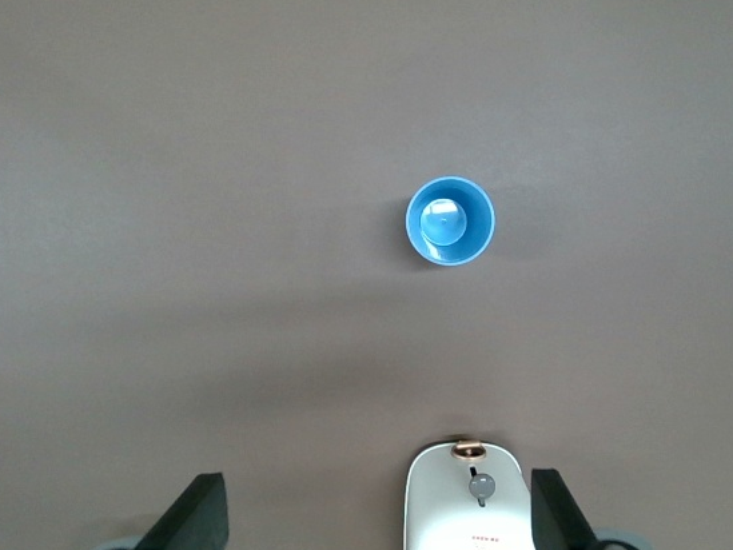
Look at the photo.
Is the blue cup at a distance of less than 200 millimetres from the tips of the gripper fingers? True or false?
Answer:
false
